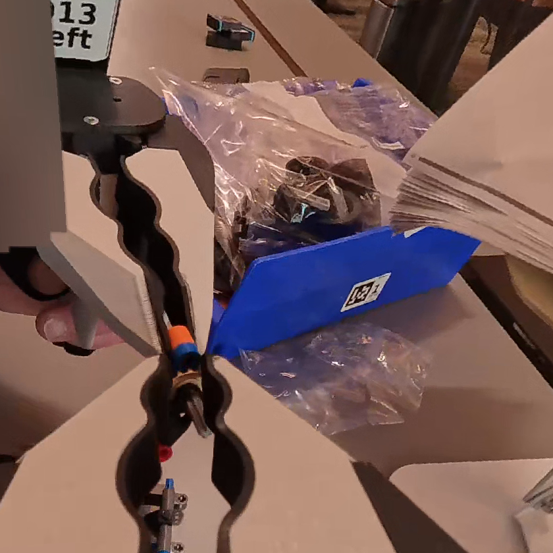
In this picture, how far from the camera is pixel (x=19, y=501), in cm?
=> 7 centimetres
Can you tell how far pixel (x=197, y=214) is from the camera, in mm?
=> 198 millimetres
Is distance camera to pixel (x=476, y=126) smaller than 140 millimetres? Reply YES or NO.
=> NO
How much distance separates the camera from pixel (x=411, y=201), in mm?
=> 350 millimetres
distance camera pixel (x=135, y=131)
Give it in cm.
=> 23 centimetres
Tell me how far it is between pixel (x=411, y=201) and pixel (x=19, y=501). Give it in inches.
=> 12 inches
